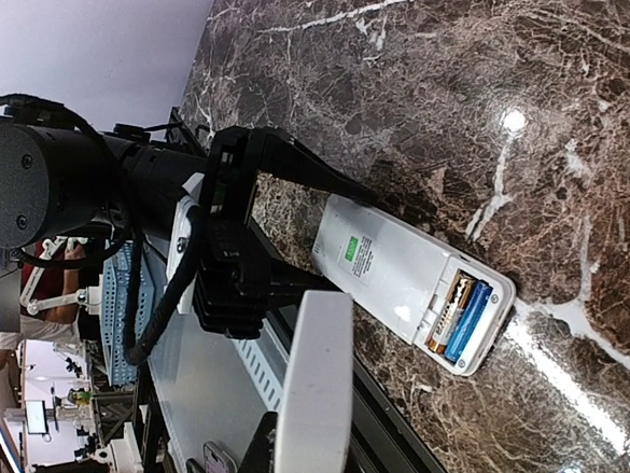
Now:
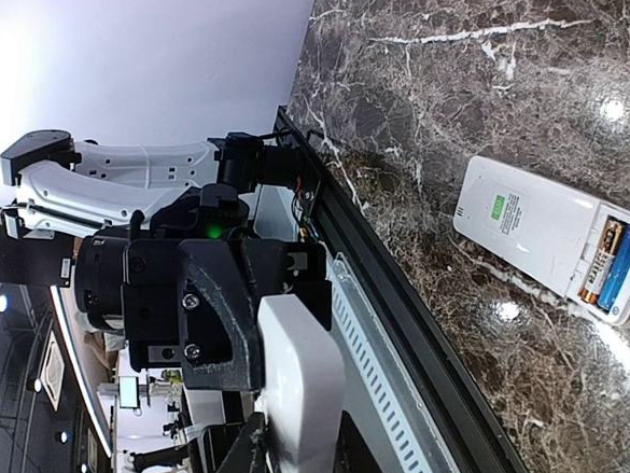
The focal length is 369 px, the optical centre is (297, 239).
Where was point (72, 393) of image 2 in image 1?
out of view
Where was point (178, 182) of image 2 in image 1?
hidden
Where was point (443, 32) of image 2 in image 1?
[322, 16]
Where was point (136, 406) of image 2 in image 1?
[44, 432]
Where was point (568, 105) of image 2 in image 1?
[433, 64]
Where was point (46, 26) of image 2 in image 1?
out of view
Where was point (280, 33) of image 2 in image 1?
[178, 34]
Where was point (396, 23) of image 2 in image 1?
[282, 13]
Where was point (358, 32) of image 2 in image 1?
[247, 27]
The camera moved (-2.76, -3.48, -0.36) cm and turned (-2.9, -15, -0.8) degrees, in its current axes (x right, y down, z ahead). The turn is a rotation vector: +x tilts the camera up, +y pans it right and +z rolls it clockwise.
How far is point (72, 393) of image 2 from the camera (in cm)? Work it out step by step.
In image 1: out of view, so can't triangulate
Depth ≈ 439.4 cm
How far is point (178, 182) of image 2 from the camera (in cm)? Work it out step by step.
In image 1: hidden, so can't triangulate
Depth ≈ 46.4 cm
